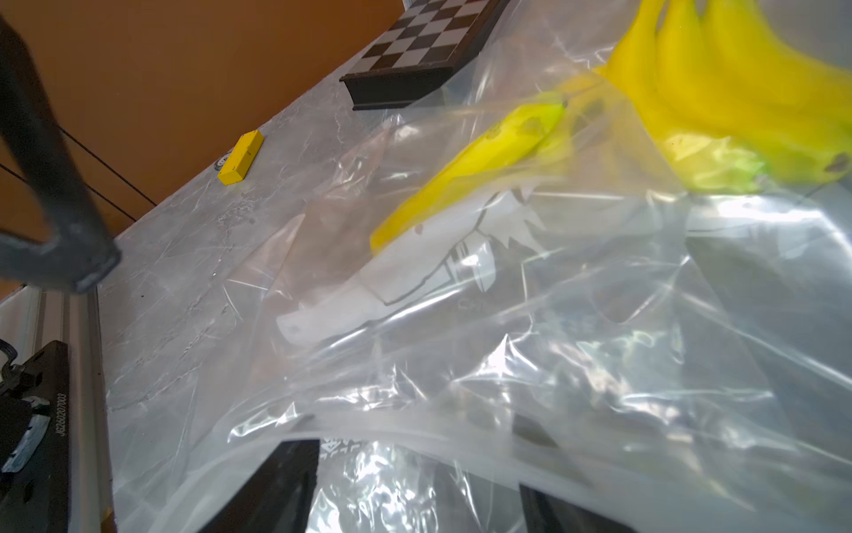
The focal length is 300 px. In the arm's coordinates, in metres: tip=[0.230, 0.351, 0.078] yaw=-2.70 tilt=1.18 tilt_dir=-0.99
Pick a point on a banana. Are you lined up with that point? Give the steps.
Banana: pixel (770, 128)
Where the gripper would land if lowered vertically: (459, 462)
Error right in the image ≈ 0.160 m
Error up in the image ≈ 0.107 m
Image right, in the arm's axes = (cos(yaw), sin(yaw)) = (cos(-2.70), sin(-2.70)) = (-0.904, -0.427)
Image up, in the arm's axes = (-sin(yaw), cos(yaw)) = (0.427, -0.904)
Move = error right × image right + error up × image up = 0.160 × (-0.904, -0.427) + 0.107 × (0.427, -0.904) = (-0.099, -0.165) m
New position = tip + move = (0.230, 0.351) + (-0.099, -0.165) = (0.131, 0.186) m
Length of the move = √((-0.099)² + (-0.165)²) = 0.192 m
Lined up (within 0.02 m)? 0.192 ≥ 0.02, so no
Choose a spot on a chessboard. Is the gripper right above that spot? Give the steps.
Chessboard: pixel (436, 37)
Where the gripper would land if lowered vertically: (459, 462)
Error right in the image ≈ 0.014 m (as if seen from straight overhead; perspective puts the point's pixel left of the landing spot)
Error up in the image ≈ 0.405 m
Image right, in the arm's axes = (cos(yaw), sin(yaw)) = (cos(-2.70), sin(-2.70)) = (-0.904, -0.427)
Image up, in the arm's axes = (-sin(yaw), cos(yaw)) = (0.427, -0.904)
Move = error right × image right + error up × image up = 0.014 × (-0.904, -0.427) + 0.405 × (0.427, -0.904) = (0.160, -0.372) m
New position = tip + move = (0.230, 0.351) + (0.160, -0.372) = (0.390, -0.021) m
Length of the move = √(0.160² + (-0.372)²) = 0.405 m
Lined up (within 0.02 m)? 0.405 ≥ 0.02, so no
